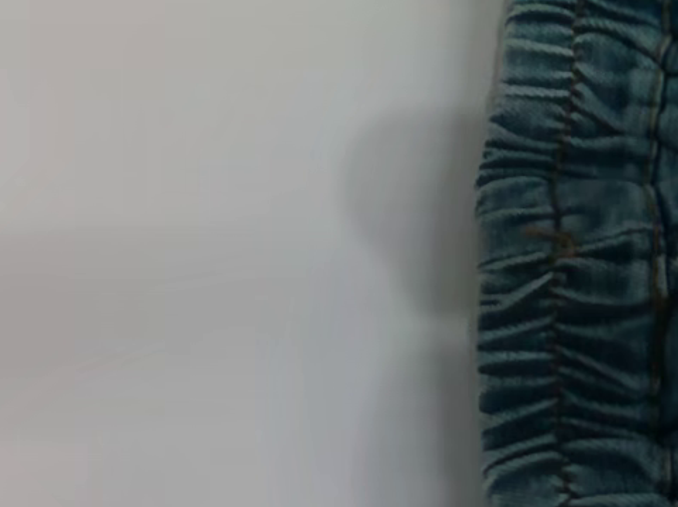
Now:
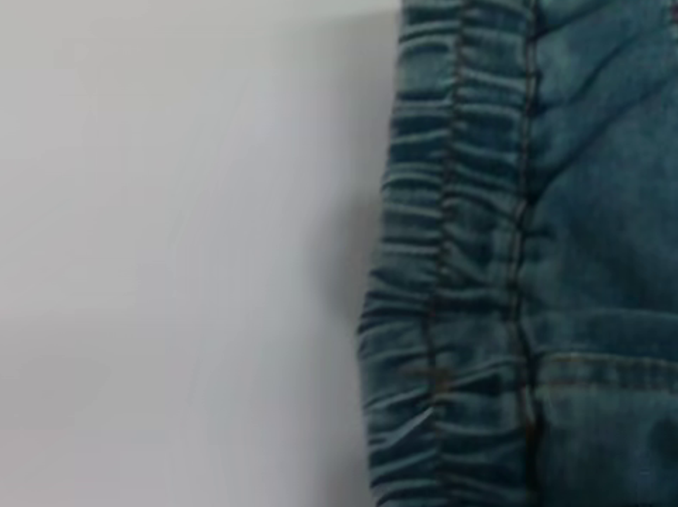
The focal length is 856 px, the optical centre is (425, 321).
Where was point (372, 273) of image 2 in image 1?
[493, 120]
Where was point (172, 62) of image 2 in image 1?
out of view
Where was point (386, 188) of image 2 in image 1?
[510, 23]
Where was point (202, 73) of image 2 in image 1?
out of view
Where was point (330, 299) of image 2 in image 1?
[448, 145]
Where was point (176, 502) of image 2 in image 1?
[287, 355]
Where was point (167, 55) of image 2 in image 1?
out of view
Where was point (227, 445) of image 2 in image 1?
[339, 298]
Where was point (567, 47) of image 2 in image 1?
out of view
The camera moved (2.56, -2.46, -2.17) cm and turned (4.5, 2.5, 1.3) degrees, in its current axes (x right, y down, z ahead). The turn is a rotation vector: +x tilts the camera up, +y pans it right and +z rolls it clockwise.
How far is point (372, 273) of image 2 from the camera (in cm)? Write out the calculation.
Match in image 1: (493, 120)
Lens distortion: small
With the camera's turn undone = (493, 120) rotated by (-4.5, -2.5, -1.3) degrees = (451, 189)
Shift in y = 189 - 273 = -84 px
Pixels from centre = 189 - 321 = -132 px
Depth = (focal length * move down - pixels from centre * move ahead) / shift = (856 * (-2.46) - (-132) * (-2.17)) / (-84) = (-2105.76 - 286.44) / (-84) = -2392.2 / (-84) = 28.5 cm
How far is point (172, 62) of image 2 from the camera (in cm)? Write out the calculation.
Match in image 1: out of view, so can't triangulate
Depth: about 29.8 cm
